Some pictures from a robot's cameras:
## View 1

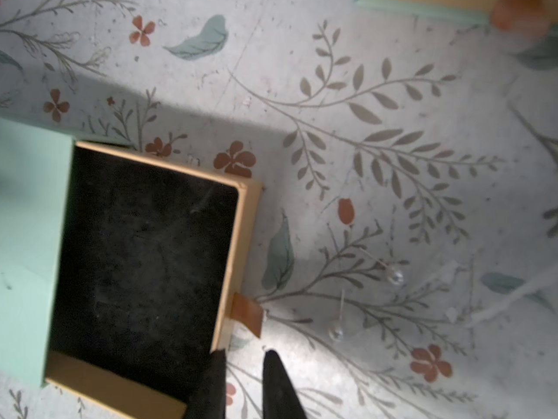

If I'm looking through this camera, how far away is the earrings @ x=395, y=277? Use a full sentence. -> Along the camera's viewing axis, the earrings @ x=395, y=277 is 11cm out.
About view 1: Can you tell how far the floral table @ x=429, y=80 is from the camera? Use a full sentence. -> Relative to the camera, the floral table @ x=429, y=80 sits at a depth of 11cm.
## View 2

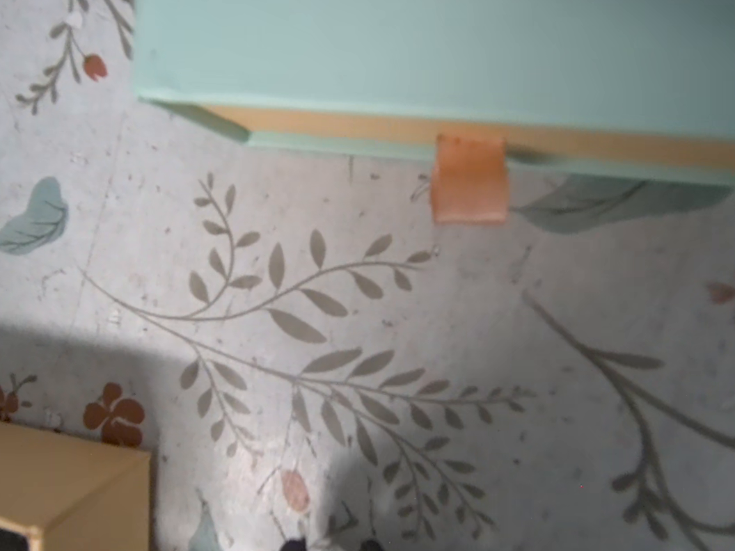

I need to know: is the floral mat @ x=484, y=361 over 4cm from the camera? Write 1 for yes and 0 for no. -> 1
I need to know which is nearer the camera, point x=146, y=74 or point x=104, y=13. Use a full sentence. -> Comparing how far point x=146, y=74 and point x=104, y=13 are from the camera, the nearer is point x=146, y=74.
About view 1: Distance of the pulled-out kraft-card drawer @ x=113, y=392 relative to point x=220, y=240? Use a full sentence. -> Point x=220, y=240 and the pulled-out kraft-card drawer @ x=113, y=392 are 7cm apart.
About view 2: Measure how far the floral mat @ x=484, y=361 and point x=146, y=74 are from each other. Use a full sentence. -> A string stretched from the floral mat @ x=484, y=361 to point x=146, y=74 would measure 7cm.
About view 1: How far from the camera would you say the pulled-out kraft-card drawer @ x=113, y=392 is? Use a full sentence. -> The range from the camera to the pulled-out kraft-card drawer @ x=113, y=392 is 11cm.
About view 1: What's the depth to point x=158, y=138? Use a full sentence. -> The range from the camera to point x=158, y=138 is 12cm.
